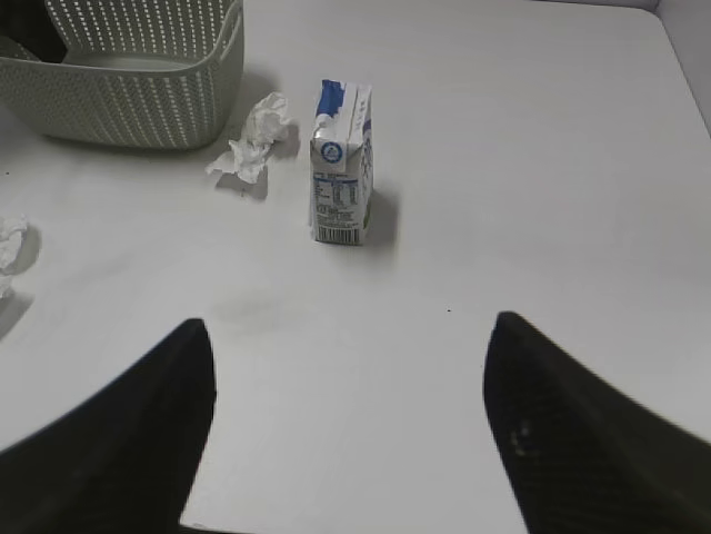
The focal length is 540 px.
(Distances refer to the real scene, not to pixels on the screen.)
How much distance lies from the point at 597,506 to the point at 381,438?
0.27 m

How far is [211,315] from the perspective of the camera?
375 mm

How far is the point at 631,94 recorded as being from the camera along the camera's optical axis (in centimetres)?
53.5

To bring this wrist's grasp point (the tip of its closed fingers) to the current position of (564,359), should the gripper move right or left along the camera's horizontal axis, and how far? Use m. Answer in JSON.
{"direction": "right", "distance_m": 0.038}

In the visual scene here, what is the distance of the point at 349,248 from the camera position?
1.356ft

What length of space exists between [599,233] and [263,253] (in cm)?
26.0

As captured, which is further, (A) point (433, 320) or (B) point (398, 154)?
(B) point (398, 154)

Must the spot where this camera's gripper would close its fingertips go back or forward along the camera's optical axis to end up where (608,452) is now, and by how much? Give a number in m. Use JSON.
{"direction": "back", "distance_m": 0.050}

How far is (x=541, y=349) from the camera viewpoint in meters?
0.10

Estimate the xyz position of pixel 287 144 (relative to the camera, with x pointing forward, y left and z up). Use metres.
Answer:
(0.483, 0.063, 0.091)

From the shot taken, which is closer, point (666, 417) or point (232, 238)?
point (666, 417)

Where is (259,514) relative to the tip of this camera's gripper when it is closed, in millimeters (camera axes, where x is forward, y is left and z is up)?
(179, 53, -121)

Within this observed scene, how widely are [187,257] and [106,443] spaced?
1.129 feet

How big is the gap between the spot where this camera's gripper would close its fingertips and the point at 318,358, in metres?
0.24

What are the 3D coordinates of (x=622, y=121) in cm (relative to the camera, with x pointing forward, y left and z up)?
(50.9, -24.5, 11.6)

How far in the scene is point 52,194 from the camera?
1.445ft

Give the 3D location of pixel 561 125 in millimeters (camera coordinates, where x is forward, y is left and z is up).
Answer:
(505, -188, 112)

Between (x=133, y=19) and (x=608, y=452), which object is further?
(x=133, y=19)

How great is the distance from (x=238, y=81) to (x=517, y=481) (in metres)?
0.44

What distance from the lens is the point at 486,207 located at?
0.44 metres

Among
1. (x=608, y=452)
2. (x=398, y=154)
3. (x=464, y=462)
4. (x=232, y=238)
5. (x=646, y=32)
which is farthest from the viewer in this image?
(x=646, y=32)

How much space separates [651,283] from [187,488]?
0.38 m

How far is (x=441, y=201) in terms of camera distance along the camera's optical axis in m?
0.45

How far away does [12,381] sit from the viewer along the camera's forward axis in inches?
13.50

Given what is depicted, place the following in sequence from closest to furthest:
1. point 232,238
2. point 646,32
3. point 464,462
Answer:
1. point 464,462
2. point 232,238
3. point 646,32

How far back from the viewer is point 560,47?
582mm

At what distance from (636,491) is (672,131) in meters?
0.52
